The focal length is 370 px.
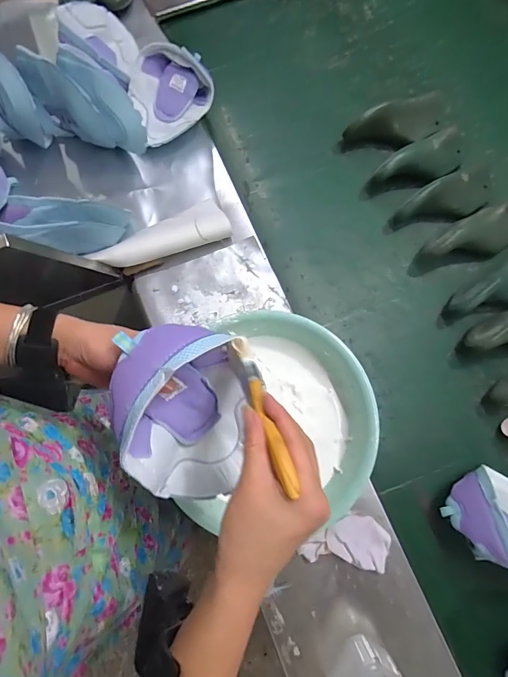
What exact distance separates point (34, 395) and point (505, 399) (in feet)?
2.25

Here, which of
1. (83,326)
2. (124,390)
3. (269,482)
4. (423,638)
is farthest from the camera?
(423,638)

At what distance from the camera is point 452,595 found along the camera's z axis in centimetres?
60.4

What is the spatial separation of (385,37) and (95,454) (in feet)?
3.42

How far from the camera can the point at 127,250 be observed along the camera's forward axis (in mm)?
630

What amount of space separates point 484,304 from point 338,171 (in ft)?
1.26

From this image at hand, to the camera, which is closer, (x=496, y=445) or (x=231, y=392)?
(x=231, y=392)

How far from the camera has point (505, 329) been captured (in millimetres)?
613

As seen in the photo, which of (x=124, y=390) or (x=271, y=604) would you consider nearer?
(x=124, y=390)

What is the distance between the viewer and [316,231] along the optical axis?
0.72 metres

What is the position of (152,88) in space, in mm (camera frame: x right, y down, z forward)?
(-199, -489, 720)

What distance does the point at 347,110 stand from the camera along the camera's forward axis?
0.78 meters

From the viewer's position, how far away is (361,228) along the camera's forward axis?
2.363 feet

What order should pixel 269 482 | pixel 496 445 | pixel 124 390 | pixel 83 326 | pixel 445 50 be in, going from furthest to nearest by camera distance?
pixel 445 50 → pixel 496 445 → pixel 83 326 → pixel 124 390 → pixel 269 482

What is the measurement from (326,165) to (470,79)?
386mm

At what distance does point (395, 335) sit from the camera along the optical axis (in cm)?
67.7

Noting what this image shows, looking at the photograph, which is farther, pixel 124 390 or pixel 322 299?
pixel 322 299

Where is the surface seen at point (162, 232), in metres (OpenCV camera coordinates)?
(-0.164, -0.191, 0.661)

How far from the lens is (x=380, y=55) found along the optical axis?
82.9 cm

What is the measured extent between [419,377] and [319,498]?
479 mm

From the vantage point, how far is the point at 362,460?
51.5 cm

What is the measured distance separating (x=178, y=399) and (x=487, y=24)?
42.51 inches

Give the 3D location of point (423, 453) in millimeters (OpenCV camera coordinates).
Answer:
(294, 199, 637)
